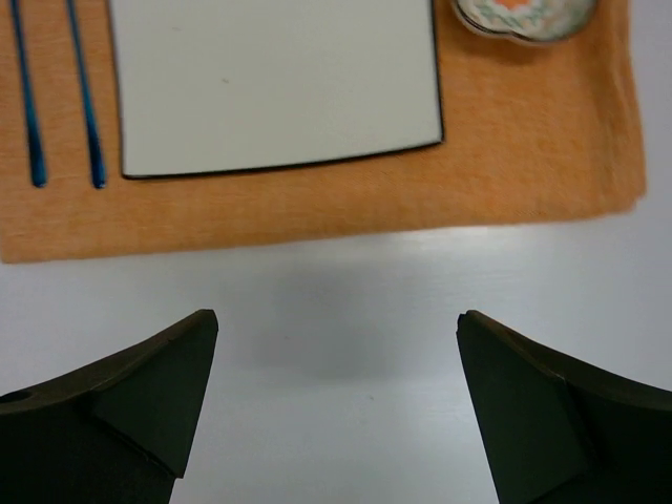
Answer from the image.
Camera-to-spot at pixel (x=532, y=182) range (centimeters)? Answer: approximately 26.2 centimeters
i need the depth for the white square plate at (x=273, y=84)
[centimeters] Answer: approximately 27.4 centimeters
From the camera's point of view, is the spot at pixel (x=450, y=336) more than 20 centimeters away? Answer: yes
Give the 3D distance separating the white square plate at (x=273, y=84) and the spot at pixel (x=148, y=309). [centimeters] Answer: approximately 18.8 centimeters
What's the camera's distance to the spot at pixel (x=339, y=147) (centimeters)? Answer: approximately 26.9 centimeters
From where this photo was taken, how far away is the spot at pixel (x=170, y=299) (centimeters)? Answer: approximately 30.8 centimeters
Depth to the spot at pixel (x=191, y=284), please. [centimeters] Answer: approximately 30.6 centimeters
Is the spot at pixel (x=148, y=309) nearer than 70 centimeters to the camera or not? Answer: yes
